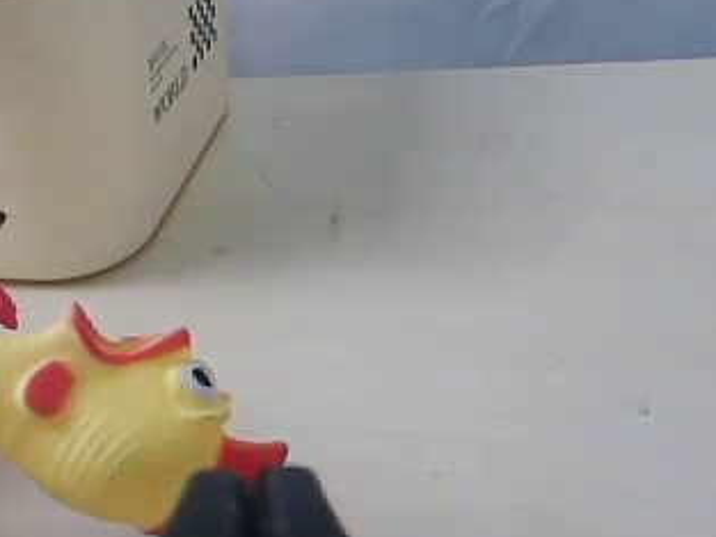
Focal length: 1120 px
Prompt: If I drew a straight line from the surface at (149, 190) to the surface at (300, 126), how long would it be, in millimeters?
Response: About 136 millimeters.

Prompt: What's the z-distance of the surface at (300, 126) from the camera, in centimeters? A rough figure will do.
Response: Estimated at 64 centimeters.

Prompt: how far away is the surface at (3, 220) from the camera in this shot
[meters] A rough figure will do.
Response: I'd say 0.49 meters.

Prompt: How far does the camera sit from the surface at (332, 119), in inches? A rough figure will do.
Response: It's about 25 inches away.

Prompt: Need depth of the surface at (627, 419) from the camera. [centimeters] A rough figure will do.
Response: The camera is 42 centimeters from the surface at (627, 419).

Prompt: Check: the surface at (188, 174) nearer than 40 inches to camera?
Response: Yes

